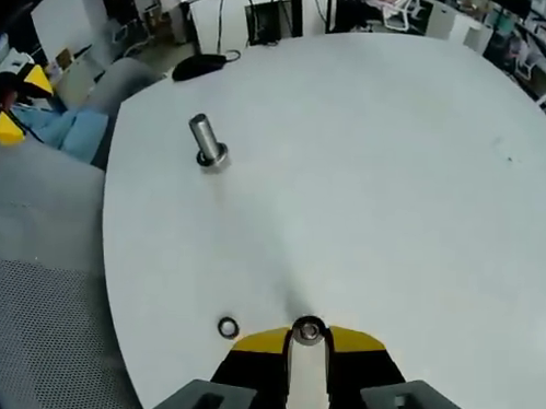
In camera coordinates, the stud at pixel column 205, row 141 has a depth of 21.6 cm.
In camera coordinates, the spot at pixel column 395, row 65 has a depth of 35.7 cm.
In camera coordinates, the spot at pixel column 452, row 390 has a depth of 10.6 cm.
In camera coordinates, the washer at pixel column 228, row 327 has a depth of 16.8 cm.
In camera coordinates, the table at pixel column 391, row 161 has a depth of 23.2 cm.
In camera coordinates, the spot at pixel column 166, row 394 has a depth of 14.0 cm.
